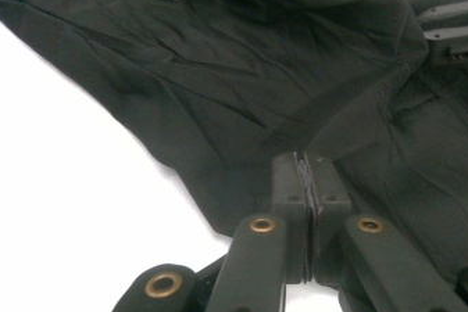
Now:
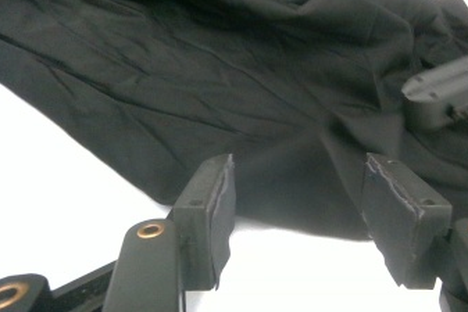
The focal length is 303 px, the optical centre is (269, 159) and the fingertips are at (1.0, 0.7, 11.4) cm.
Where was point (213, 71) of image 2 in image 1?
[246, 61]
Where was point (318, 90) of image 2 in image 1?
[348, 92]
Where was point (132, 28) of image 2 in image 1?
[169, 13]
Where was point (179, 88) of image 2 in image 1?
[214, 73]
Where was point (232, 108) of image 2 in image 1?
[264, 101]
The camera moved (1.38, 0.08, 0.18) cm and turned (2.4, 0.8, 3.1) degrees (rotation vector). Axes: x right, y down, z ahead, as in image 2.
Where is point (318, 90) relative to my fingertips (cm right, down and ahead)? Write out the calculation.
Match in image 1: (348, 92)
Lens distortion: small
With the camera's turn undone = (348, 92) rotated by (-2.4, -0.8, -3.1) degrees = (339, 101)
Parallax in x = 339 - 318 = 21 px
Pixels from centre = 339 - 269 = 70 px
Depth = (focal length * move right - pixels from centre * move ahead) / parallax = (303 * 1.38 - 70 * 0.18) / 21 = (418.14 - 12.6) / 21 = 405.54 / 21 = 19.3 cm
Right of the camera = (x - centre x) * depth / focal length = (318 - 269) * 19.3 / 303 = 3.1 cm
Down from the camera = (y - centre y) * depth / focal length = (90 - 159) * 19.3 / 303 = -4.4 cm
From the fingertips = (right, down, depth) - fingertips = (3.1, -4.4, 19.3) - (1.0, 0.7, 11.4) = (2.1, -5.1, 7.9) cm
Is that point where the fingertips would close? no
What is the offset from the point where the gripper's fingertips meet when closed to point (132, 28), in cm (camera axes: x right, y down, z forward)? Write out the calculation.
Match in image 1: (169, 13)
Lens distortion: small
With the camera's turn undone = (169, 13) rotated by (-2.4, -0.8, -3.1) degrees = (159, 33)
Parallax in x = 159 - 132 = 27 px
Pixels from centre = 159 - 269 = -110 px
Depth = (focal length * move right - pixels from centre * move ahead) / parallax = (303 * 1.38 - (-110) * 0.18) / 27 = (418.14 - (-19.8)) / 27 = 437.94 / 27 = 16.2 cm
Right of the camera = (x - centre x) * depth / focal length = (132 - 269) * 16.2 / 303 = -7.3 cm
Down from the camera = (y - centre y) * depth / focal length = (28 - 159) * 16.2 / 303 = -7.0 cm
From the fingertips = (right, down, depth) - fingertips = (-7.3, -7.0, 16.2) - (1.0, 0.7, 11.4) = (-8.3, -7.7, 4.8) cm
Is that point where the fingertips would close? no
